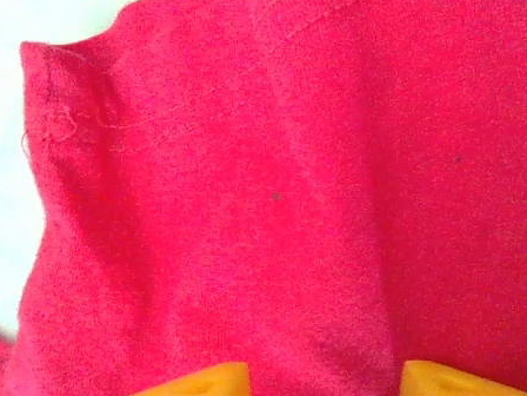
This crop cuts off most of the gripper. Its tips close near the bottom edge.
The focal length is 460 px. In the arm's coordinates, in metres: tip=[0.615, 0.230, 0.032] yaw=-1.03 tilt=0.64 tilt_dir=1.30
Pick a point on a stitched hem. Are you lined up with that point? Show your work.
Stitched hem: at (77, 121)
Where the gripper would land if lowered straight down: (340, 374)
Gap right in the picture ≈ -0.069 m
Gap up in the picture ≈ 0.059 m
Picture right, in the arm's axes = (cos(yaw), sin(yaw)) = (cos(-1.03), sin(-1.03)) = (0.515, -0.857)
Picture up, in the arm's axes = (-sin(yaw), cos(yaw)) = (0.857, 0.515)
Move = gap right × picture right + gap up × picture up = -0.069 × (0.515, -0.857) + 0.059 × (0.857, 0.515) = (0.015, 0.090) m
Target = tip + move = (0.615, 0.230) + (0.015, 0.090) = (0.630, 0.320) m
Length of the move = √(0.015² + 0.090²) = 0.091 m
Lined up (within 0.02 m)? 0.091 ≥ 0.02, so no
